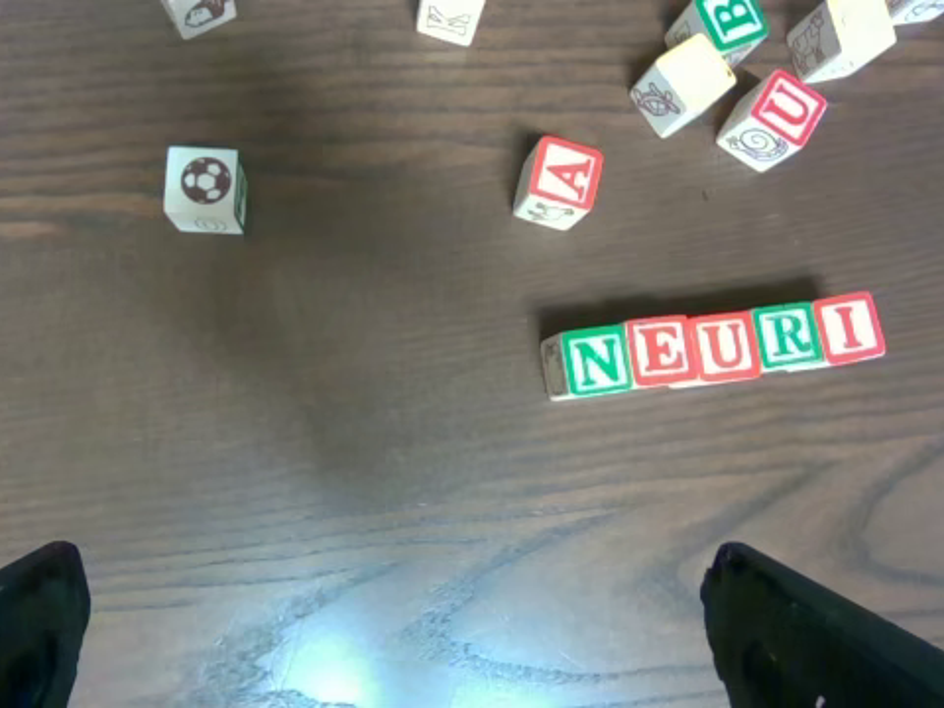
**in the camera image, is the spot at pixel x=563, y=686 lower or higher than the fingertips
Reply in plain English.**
The spot at pixel x=563, y=686 is lower in the camera image.

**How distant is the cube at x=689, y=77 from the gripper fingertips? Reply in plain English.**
The distance from the fingertips to the cube at x=689, y=77 is 297 millimetres.

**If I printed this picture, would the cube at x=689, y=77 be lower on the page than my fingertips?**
No.

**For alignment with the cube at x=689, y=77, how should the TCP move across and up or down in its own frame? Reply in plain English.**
The in-plane displacement from the gripper axis to the cube at x=689, y=77 amounts to 141 millimetres right and 58 millimetres up.

